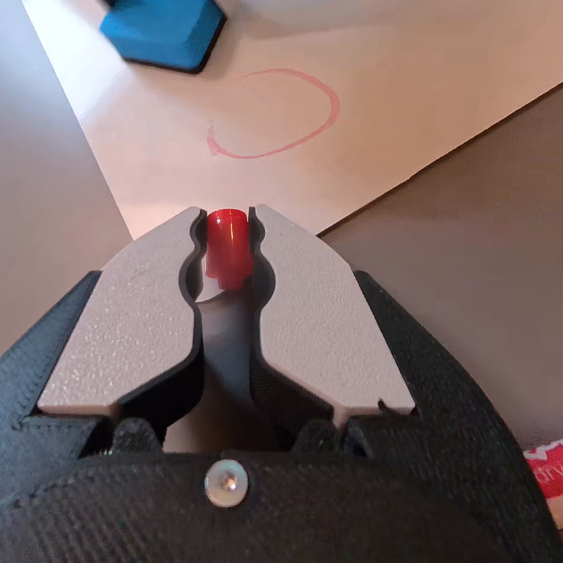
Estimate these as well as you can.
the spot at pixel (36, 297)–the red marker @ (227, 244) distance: 9.9 centimetres
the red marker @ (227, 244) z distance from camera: 12.7 centimetres
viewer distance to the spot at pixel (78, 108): 16.6 centimetres
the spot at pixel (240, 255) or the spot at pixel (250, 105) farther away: The spot at pixel (250, 105)
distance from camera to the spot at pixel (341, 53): 15.4 centimetres
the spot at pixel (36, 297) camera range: 15.4 centimetres
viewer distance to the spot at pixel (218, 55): 16.1 centimetres
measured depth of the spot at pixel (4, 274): 15.7 centimetres
